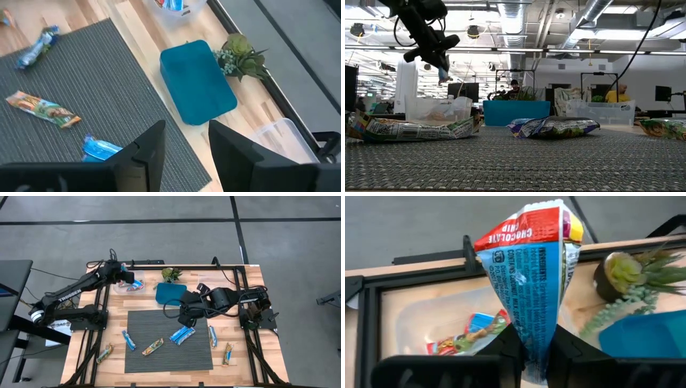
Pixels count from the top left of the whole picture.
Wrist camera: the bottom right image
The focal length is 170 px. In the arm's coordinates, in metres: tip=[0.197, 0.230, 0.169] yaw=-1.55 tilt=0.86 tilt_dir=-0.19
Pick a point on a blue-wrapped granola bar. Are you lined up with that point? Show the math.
Blue-wrapped granola bar: at (532, 276)
Going straight down, the gripper lands at: (532, 323)
Error right in the picture ≈ -0.017 m
Error up in the picture ≈ -0.001 m
Picture right, in the arm's axes = (cos(yaw), sin(yaw)) = (cos(-1.55), sin(-1.55)) = (0.021, -1.000)
Picture up, in the arm's axes = (-sin(yaw), cos(yaw)) = (1.000, 0.021)
Move = error right × picture right + error up × picture up = -0.017 × (0.021, -1.000) + (-0.001) × (1.000, 0.021) = (-0.001, 0.017) m
Goal = tip + move = (0.197, 0.230) + (-0.001, 0.017) = (0.196, 0.247) m
Length of the move = √((-0.001)² + 0.017²) = 0.017 m
Lined up (within 0.02 m)? 0.017 < 0.02, so yes
